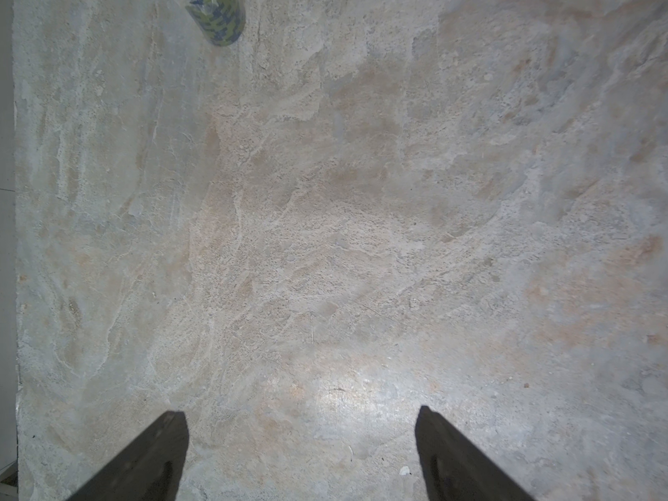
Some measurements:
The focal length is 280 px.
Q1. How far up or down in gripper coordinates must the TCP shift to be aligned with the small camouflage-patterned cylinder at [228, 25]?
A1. 14.2cm up

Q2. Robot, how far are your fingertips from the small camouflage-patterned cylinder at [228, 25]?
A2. 26.1cm

